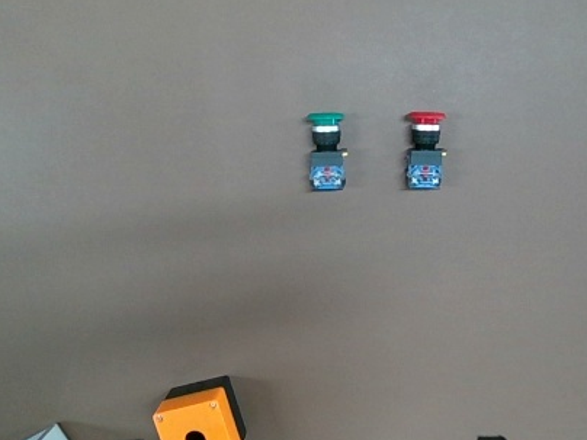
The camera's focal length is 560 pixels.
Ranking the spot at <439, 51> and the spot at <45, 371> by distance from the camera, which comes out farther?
The spot at <45, 371>
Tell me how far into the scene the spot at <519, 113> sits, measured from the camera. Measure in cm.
57.2 centimetres
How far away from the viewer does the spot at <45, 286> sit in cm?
65.4 centimetres
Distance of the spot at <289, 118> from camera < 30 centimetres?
Nope
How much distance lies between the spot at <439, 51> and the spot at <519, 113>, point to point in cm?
10.6 centimetres
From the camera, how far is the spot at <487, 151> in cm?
58.2 centimetres
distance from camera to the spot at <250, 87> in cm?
59.5 centimetres
